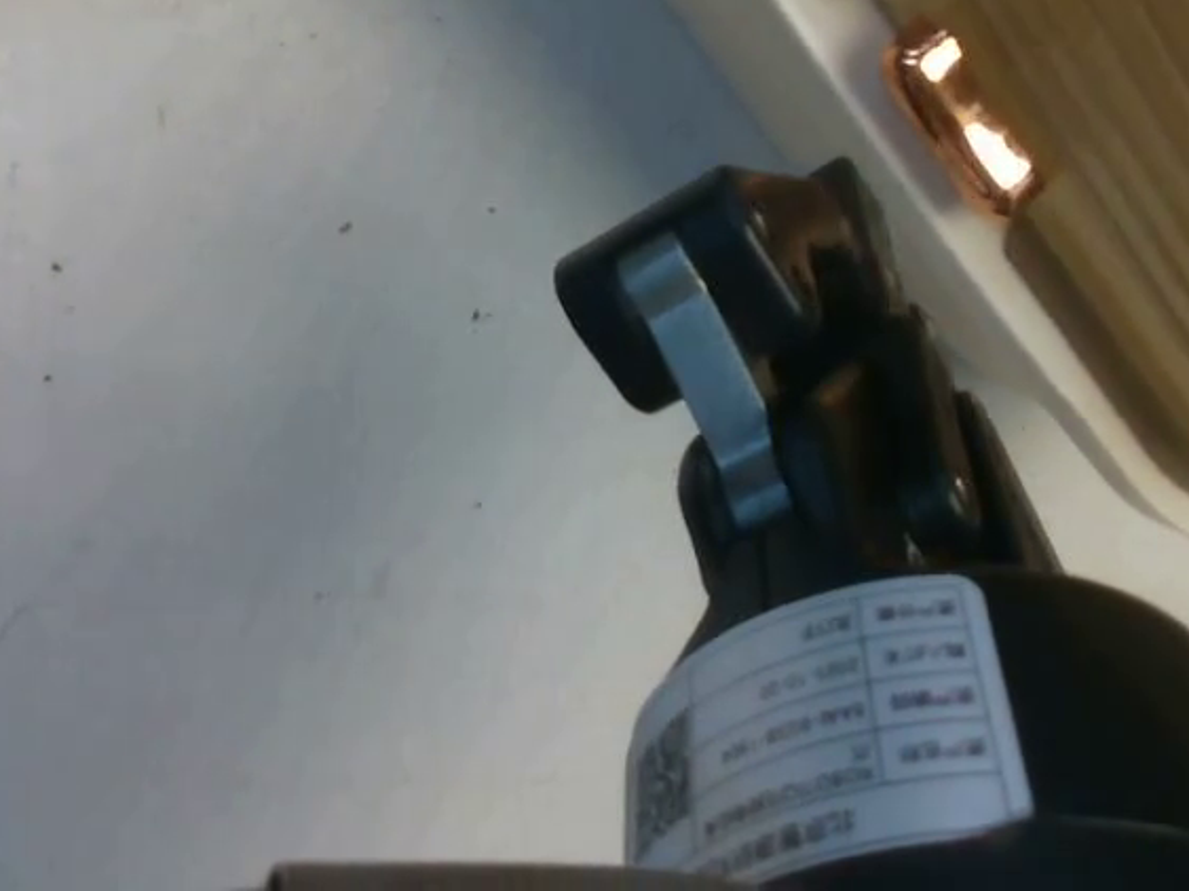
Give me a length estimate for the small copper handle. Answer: Around 1.6 in
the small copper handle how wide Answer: Around 0.4 in
